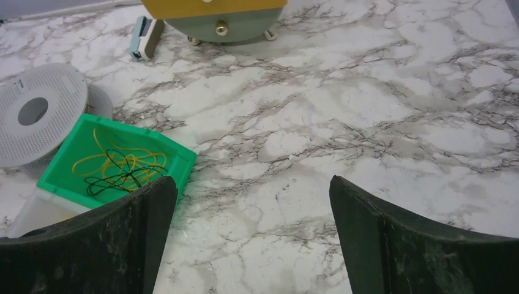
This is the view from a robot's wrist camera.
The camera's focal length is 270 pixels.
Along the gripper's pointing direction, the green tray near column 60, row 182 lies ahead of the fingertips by 13 cm.
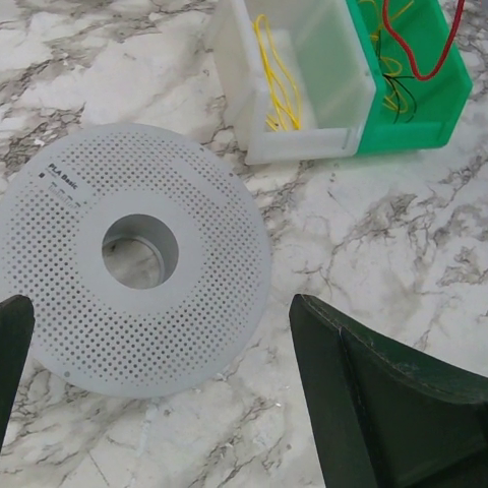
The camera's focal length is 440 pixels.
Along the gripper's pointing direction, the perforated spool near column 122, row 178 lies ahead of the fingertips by 16 cm.
